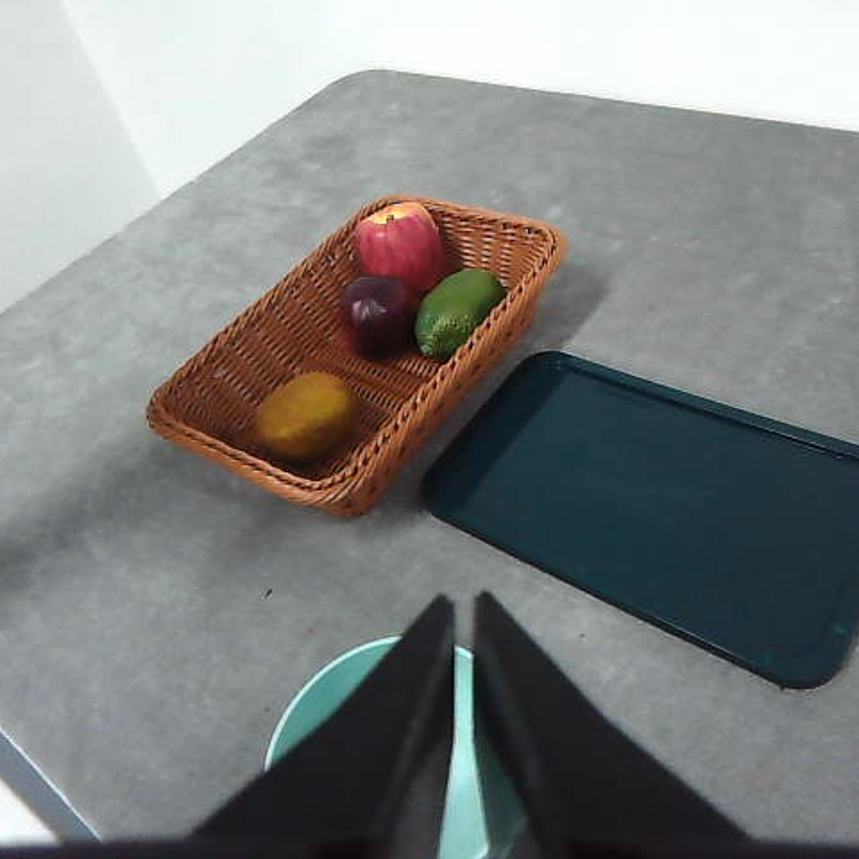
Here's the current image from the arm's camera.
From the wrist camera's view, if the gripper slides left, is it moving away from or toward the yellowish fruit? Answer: toward
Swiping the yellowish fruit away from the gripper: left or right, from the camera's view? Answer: left
